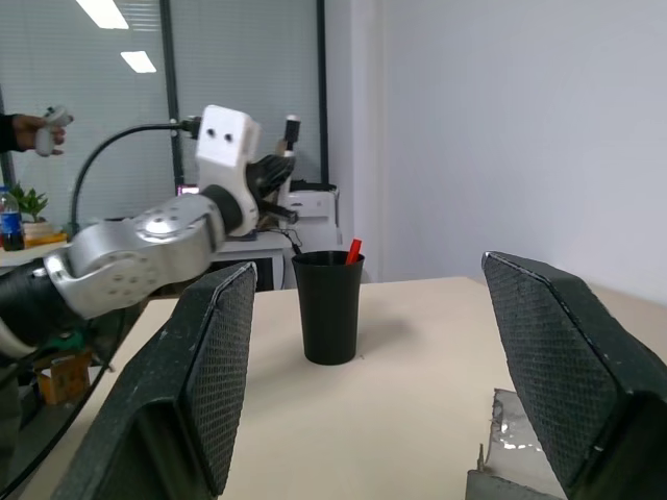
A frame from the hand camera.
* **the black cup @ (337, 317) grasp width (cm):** 6.2
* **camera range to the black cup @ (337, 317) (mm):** 437
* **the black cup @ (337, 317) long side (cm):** 13.1
